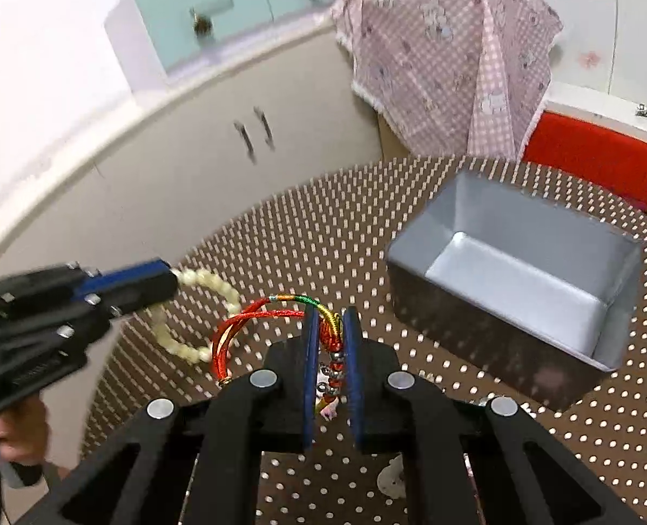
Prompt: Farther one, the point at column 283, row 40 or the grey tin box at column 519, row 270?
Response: the point at column 283, row 40

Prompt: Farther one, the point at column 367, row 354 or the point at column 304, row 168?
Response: the point at column 304, row 168

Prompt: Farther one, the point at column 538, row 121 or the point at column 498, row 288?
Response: the point at column 538, row 121

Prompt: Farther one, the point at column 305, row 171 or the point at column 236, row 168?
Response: the point at column 305, row 171

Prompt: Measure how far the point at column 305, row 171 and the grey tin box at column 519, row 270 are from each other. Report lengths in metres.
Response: 0.855 m

